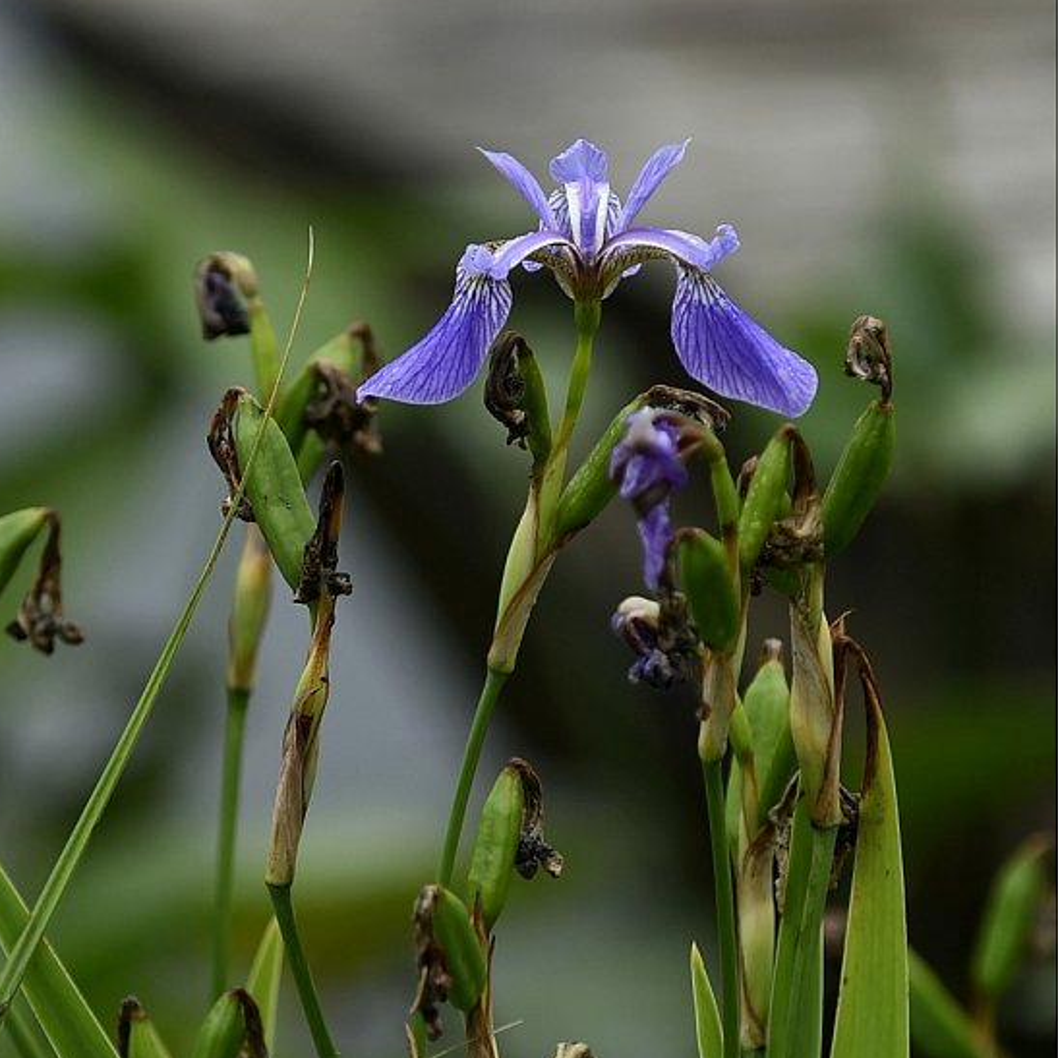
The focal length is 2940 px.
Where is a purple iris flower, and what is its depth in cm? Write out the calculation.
Location: (594, 273)
Opposite edges: (459, 277), (813, 368)
Span in the image = √((813 − 459)² + (368 − 277)²) = 366 px
Actual span ≈ 6.8 cm
Depth = focal length × actual span / span in the image = 2940 × 6.8 / 366 = 54.6 cm
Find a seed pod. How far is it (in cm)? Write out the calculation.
Location: (267, 480)
Opposite edges: (233, 389), (300, 579)
Span in the image = √((300 − 233)² + (579 − 389)²) = 201 px
Actual span ≈ 3.6 cm
Depth = focal length × actual span / span in the image = 2940 × 3.6 / 201 = 52.7 cm
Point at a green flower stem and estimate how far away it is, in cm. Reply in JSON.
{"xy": [734, 1053], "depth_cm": 55.0}
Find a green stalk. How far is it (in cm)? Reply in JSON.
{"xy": [47, 906], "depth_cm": 52.5}
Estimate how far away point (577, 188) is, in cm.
55.0
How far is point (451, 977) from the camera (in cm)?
53.2
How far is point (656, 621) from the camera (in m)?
0.524
